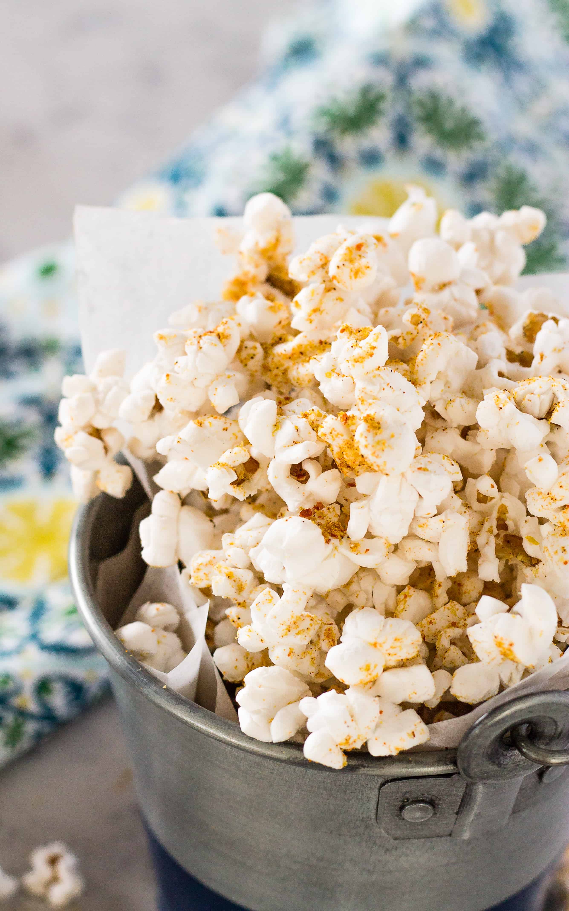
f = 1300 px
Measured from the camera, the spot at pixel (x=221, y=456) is 29.1 cm away.
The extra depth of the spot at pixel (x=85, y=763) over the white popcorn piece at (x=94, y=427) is 10.9 cm.
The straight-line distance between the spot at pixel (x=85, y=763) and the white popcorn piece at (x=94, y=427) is 15.5 cm.
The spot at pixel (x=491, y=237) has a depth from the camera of 34.3 cm.
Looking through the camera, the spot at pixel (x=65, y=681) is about 43.8 cm away.
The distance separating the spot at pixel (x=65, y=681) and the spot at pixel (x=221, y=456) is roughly 17.6 cm.
